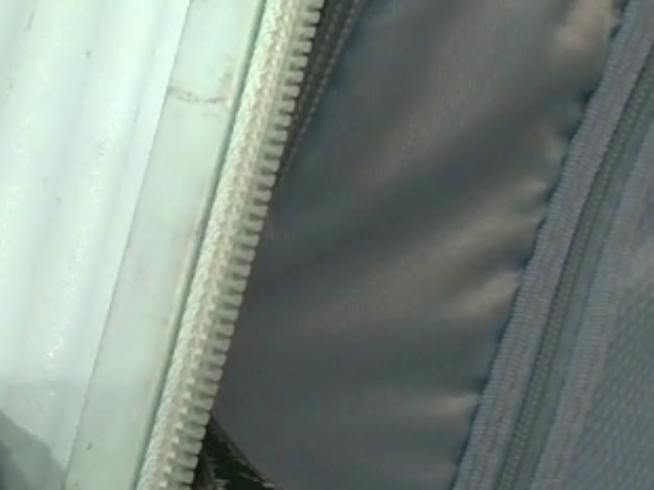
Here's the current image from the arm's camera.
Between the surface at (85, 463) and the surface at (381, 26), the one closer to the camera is the surface at (85, 463).
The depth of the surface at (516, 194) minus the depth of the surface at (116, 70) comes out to one hundred forty-four millimetres.
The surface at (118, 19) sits one hundred nineteen millimetres from the camera.
